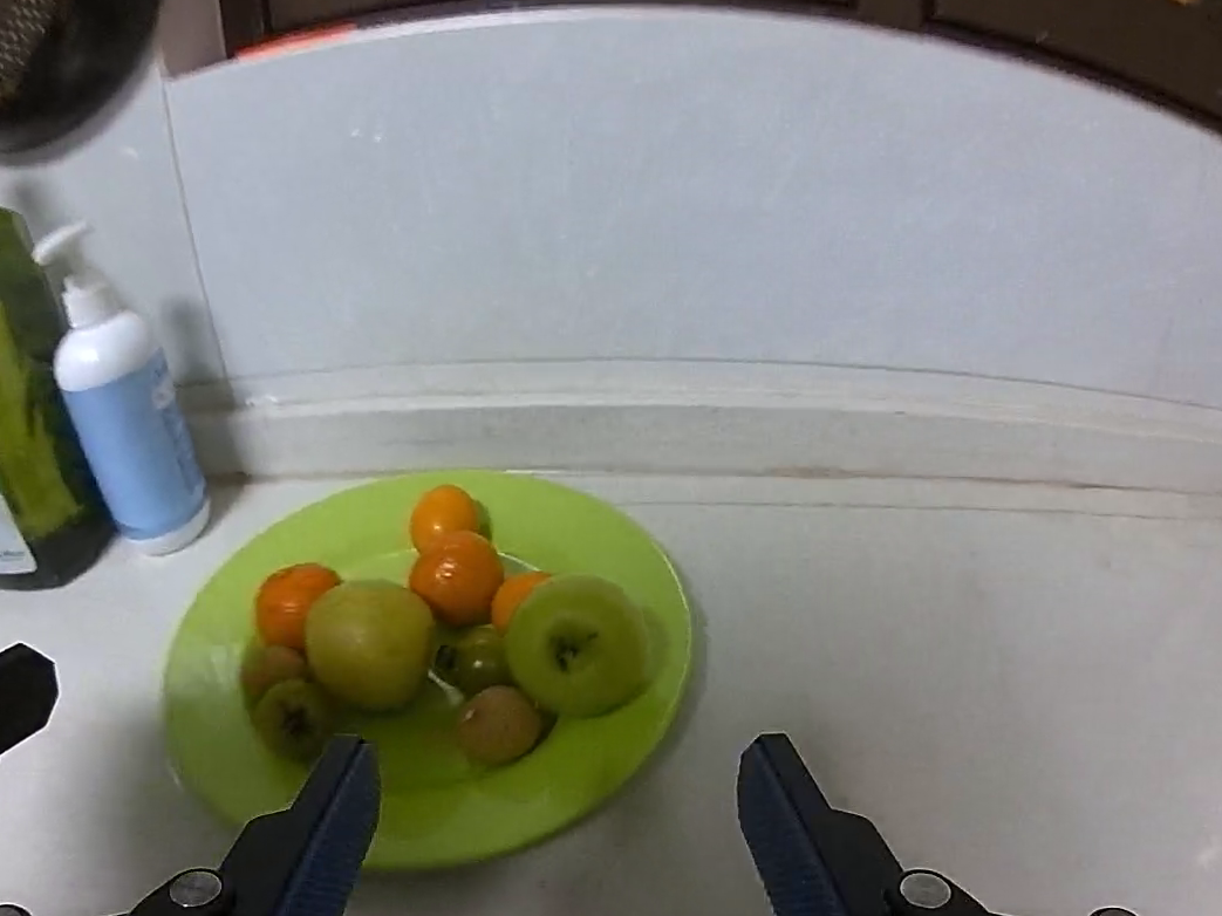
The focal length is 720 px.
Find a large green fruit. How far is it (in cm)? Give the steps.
Location: (369, 631)
Edges: (355, 706), (380, 581)
Size in the image = sqrt((380 - 355)^2 + (706 - 581)^2) = 127 px
Real size: about 4.7 cm
Distance = focal length * real size / size in the image = 720 * 4.7 / 127 = 26.6 cm
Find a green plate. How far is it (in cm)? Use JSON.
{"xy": [446, 811], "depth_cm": 22.8}
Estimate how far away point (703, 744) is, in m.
0.260
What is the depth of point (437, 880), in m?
0.221
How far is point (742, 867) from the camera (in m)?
0.219
